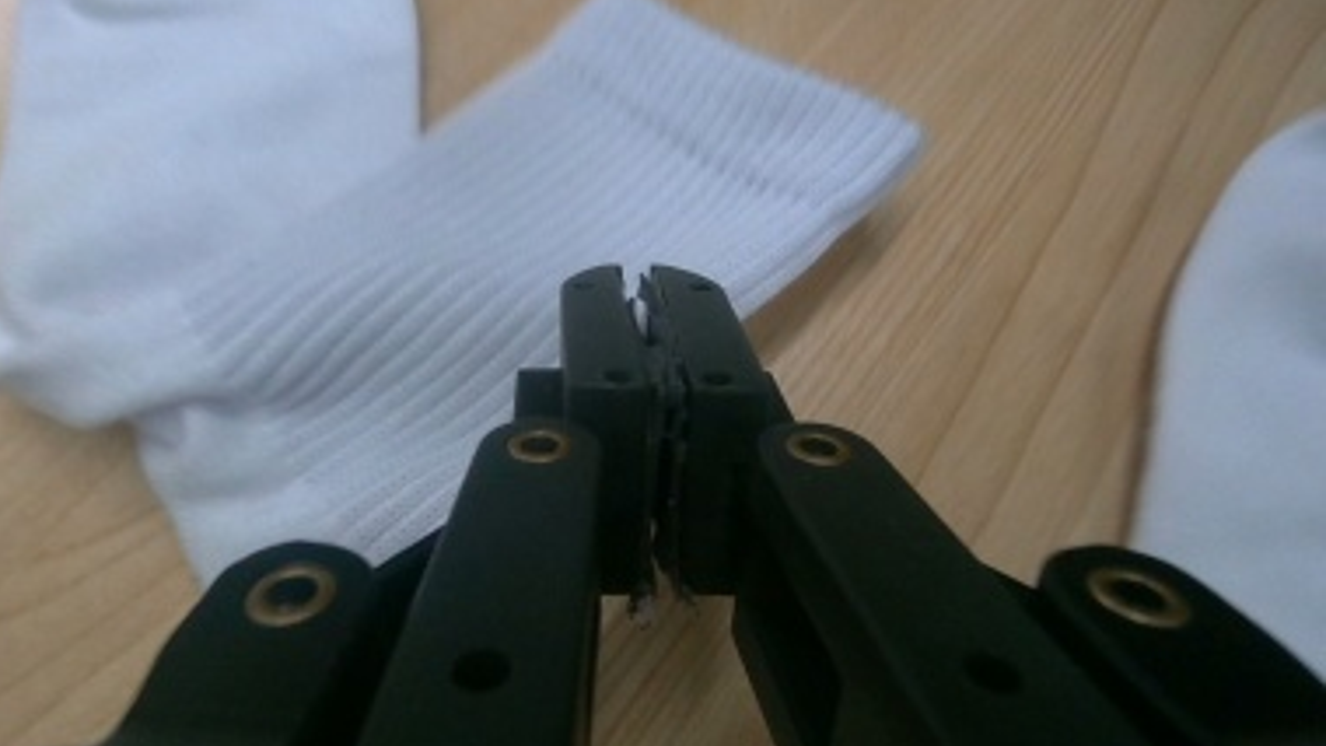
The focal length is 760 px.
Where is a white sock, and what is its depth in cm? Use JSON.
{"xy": [309, 387], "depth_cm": 10.4}
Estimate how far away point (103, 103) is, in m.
0.15
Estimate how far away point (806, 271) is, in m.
0.13
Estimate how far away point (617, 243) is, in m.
0.12
